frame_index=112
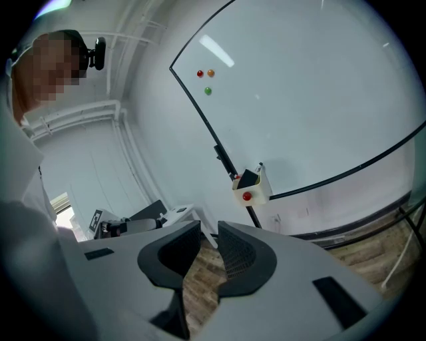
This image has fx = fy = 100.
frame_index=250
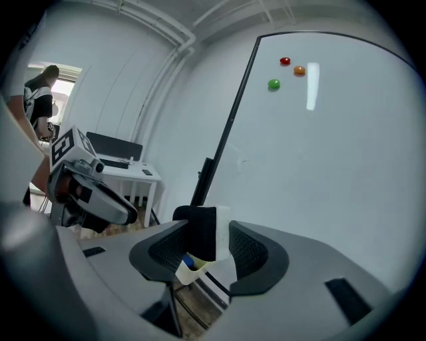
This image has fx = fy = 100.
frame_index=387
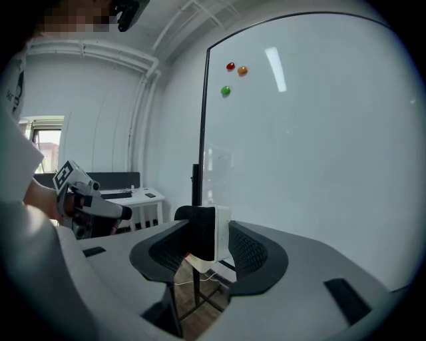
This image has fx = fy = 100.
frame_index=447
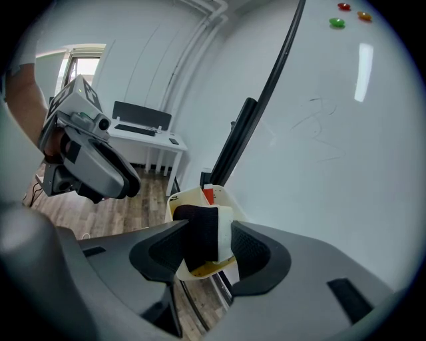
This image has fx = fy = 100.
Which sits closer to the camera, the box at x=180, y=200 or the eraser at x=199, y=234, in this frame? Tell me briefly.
Looks like the eraser.
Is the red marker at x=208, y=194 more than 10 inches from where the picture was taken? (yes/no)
no
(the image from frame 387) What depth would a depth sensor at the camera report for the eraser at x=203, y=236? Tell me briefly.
Maybe 4 inches.
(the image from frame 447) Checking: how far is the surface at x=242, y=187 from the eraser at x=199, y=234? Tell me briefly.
Just about 4 inches.
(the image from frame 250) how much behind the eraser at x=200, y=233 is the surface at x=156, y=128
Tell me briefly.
By about 50 inches.
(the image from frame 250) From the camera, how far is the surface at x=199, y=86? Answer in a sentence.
The camera is 41 inches from the surface at x=199, y=86.
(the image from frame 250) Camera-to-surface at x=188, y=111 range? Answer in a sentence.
It's 43 inches away.
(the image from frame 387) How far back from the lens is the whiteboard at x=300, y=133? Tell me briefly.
Somewhere near 6 inches.
